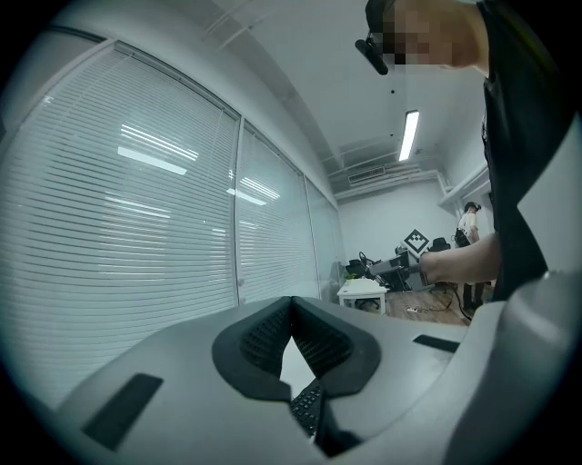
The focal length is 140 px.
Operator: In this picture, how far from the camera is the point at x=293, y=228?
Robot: 1.3 m
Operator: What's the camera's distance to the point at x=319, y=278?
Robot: 1.6 m
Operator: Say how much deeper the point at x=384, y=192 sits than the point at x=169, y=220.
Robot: 3.0 m
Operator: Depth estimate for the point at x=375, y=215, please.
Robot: 3.4 m
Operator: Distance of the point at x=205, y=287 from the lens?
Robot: 0.5 m
